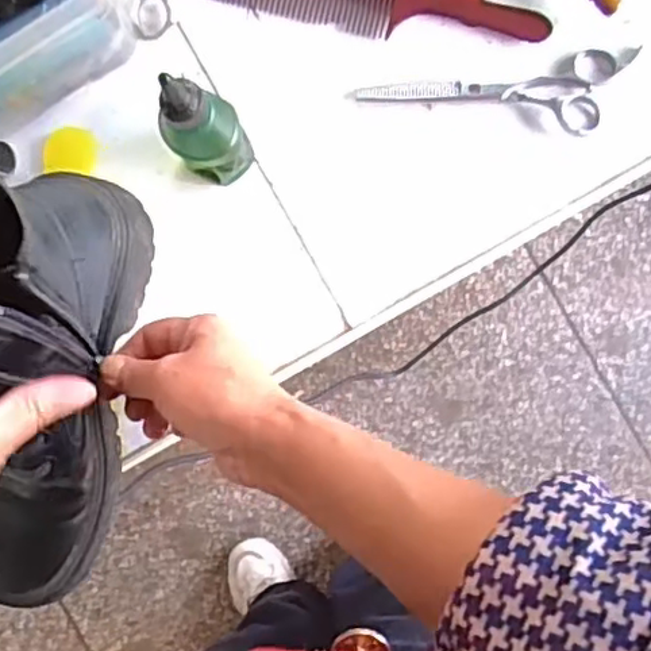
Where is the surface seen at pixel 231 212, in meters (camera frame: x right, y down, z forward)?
(-0.057, -0.068, 0.486)

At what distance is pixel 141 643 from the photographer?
4.022 feet

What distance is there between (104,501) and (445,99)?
0.312 metres

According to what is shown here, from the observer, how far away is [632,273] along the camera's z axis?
1.258 m

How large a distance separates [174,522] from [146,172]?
863 mm

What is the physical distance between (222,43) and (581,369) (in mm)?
904

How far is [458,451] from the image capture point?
122.8 cm

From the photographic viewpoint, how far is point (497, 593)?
0.264 metres

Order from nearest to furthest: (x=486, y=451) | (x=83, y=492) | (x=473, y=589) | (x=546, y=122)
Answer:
(x=473, y=589), (x=83, y=492), (x=546, y=122), (x=486, y=451)

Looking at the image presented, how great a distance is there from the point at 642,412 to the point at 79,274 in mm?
1057

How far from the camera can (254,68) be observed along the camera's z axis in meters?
0.490

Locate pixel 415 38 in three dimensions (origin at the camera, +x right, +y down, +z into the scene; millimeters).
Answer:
(53, -170, 484)

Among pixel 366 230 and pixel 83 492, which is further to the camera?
pixel 366 230

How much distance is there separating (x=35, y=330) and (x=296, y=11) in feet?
0.856

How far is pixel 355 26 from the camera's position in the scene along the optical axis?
19.26 inches

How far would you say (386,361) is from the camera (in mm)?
1238

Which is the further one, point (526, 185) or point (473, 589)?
point (526, 185)

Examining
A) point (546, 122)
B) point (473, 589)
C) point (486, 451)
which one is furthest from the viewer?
point (486, 451)

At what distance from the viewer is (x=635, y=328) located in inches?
49.08

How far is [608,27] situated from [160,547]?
101.8cm

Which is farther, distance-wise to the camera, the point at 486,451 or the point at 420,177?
the point at 486,451

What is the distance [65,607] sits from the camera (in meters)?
1.229

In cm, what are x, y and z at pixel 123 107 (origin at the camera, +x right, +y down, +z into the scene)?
(-12.4, -13.4, 49.5)
